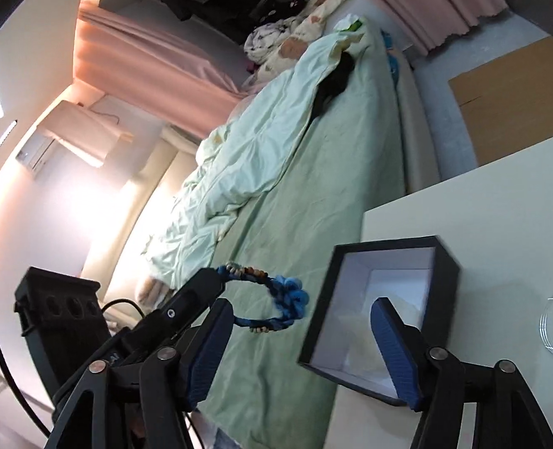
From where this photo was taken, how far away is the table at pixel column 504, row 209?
15.1 cm.

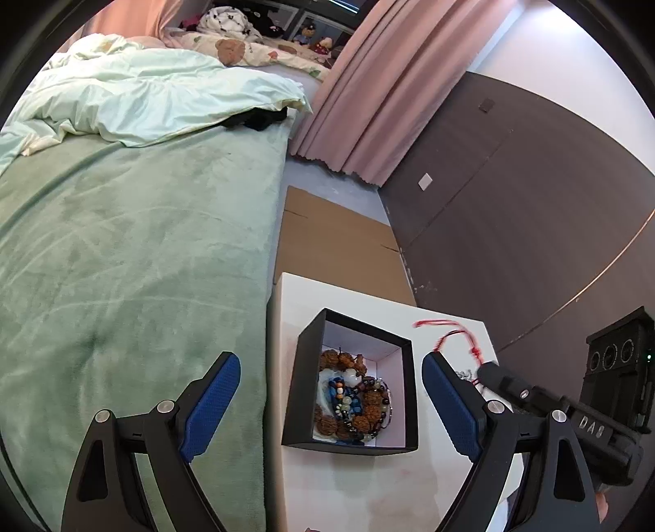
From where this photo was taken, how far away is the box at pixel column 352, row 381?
22.4 cm.

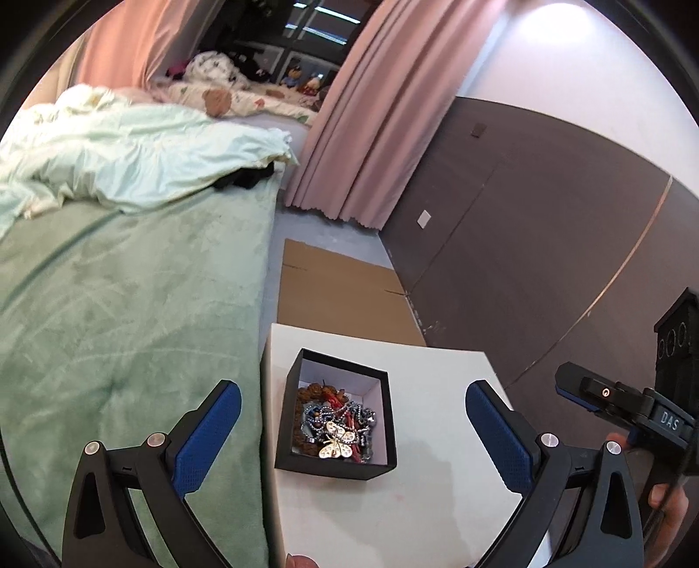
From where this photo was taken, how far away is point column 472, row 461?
31.9 cm.

